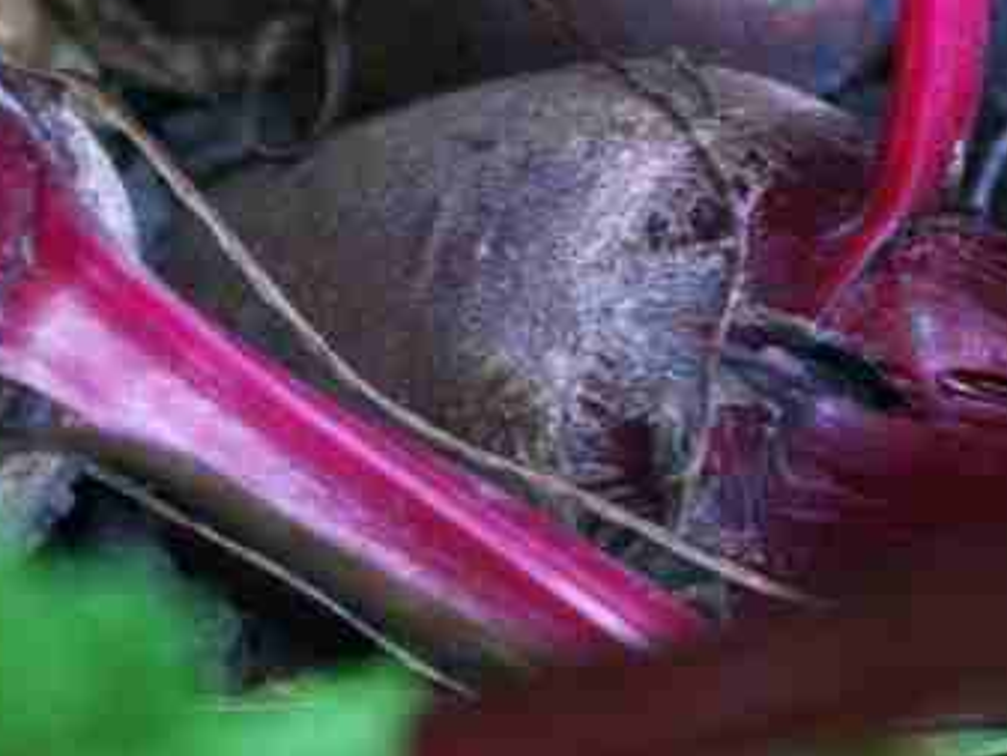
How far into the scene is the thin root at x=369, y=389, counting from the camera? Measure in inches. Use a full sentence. The camera is separated from the thin root at x=369, y=389 by 11.7 inches.
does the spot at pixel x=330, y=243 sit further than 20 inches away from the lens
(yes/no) No
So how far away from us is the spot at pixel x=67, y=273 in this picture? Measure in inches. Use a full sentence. In camera coordinates, the spot at pixel x=67, y=273 has a depth of 11.1 inches.
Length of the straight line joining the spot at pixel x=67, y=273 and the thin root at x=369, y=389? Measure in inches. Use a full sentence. The spot at pixel x=67, y=273 and the thin root at x=369, y=389 are 1.2 inches apart.
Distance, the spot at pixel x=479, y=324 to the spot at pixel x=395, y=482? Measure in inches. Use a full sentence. A straight line from the spot at pixel x=479, y=324 to the spot at pixel x=395, y=482 would be 1.6 inches long.
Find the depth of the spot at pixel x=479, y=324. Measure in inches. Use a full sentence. From the viewpoint of this photo, the spot at pixel x=479, y=324 is 12.5 inches away.
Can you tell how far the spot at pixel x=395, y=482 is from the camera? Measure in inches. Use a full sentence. The spot at pixel x=395, y=482 lies at roughly 10.9 inches from the camera.
